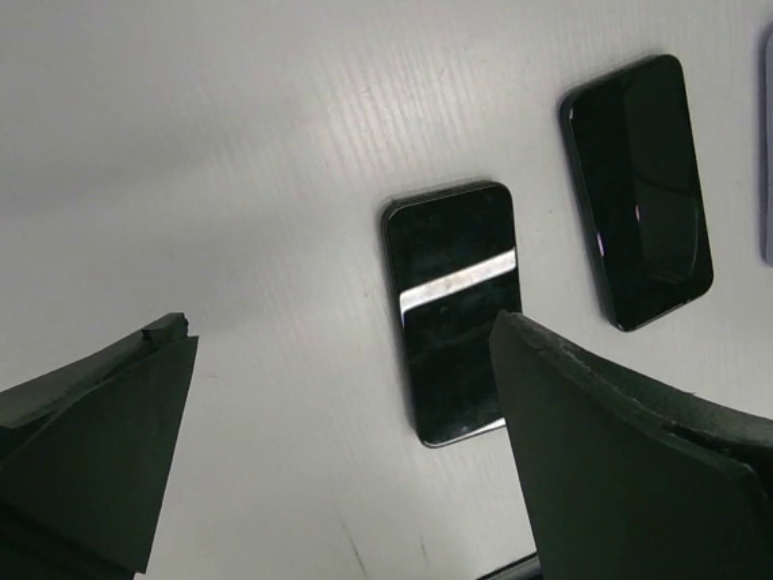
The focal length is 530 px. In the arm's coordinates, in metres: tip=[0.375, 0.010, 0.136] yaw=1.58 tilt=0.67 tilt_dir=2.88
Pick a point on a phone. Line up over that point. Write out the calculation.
Phone: at (626, 123)
Spot straight below the gripper: (300, 244)
Offset right in the image ≈ 0.169 m
Offset up in the image ≈ 0.058 m
Image right, in the arm's axes = (cos(yaw), sin(yaw)) = (cos(1.58), sin(1.58)) = (-0.009, 1.000)
Image up, in the arm's axes = (-sin(yaw), cos(yaw)) = (-1.000, -0.009)
Move = offset right × image right + offset up × image up = 0.169 × (-0.009, 1.000) + 0.058 × (-1.000, -0.009) = (-0.060, 0.168) m
New position = tip + move = (0.375, 0.010) + (-0.060, 0.168) = (0.315, 0.178) m
Length of the move = √((-0.060)² + 0.168²) = 0.178 m
Lined up before moving (within 0.02 m)? 0.178 ≥ 0.02, so no
